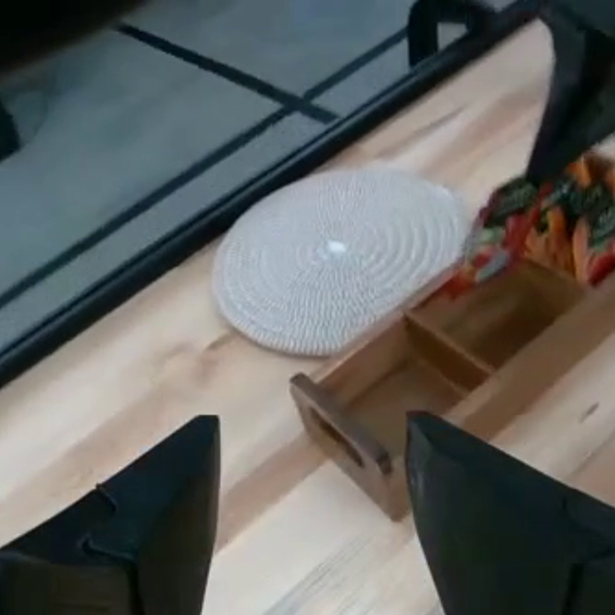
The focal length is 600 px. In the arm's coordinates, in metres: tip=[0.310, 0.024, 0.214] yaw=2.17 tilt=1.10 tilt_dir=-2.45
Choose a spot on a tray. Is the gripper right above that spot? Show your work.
Tray: pixel (508, 334)
Where the gripper would land: below the image
Gap right in the image ≈ 0.106 m
Gap up in the image ≈ 0.194 m
Image right, in the arm's axes = (cos(yaw), sin(yaw)) = (cos(2.17), sin(2.17)) = (-0.564, 0.826)
Image up, in the arm's axes = (-sin(yaw), cos(yaw)) = (-0.826, -0.564)
Move = gap right × image right + gap up × image up = 0.106 × (-0.564, 0.826) + 0.194 × (-0.826, -0.564) = (-0.220, -0.022) m
Target = tip + move = (0.310, 0.024) + (-0.220, -0.022) = (0.090, 0.002) m
Length of the move = √((-0.220)² + (-0.022)²) = 0.221 m
Lined up (within 0.02 m)? 0.221 ≥ 0.02, so no
